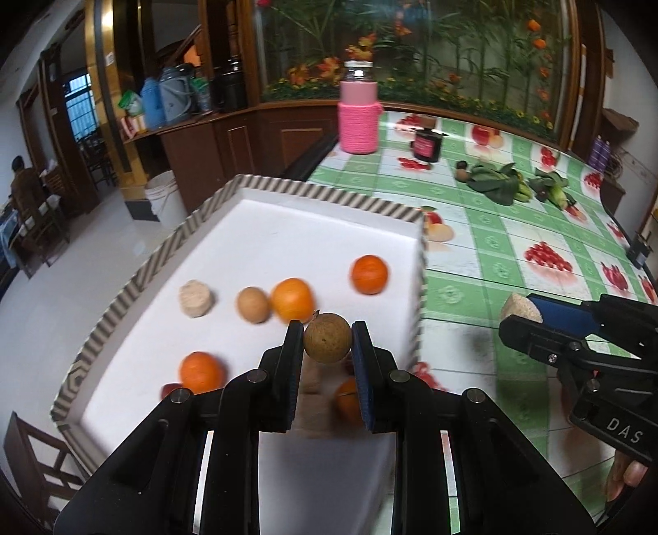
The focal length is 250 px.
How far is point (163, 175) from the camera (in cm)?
148.9
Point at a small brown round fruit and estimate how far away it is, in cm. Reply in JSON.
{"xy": [328, 338], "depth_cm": 10.9}
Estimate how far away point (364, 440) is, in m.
0.131
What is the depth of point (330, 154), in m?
0.453
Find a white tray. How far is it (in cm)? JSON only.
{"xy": [288, 231], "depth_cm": 26.8}
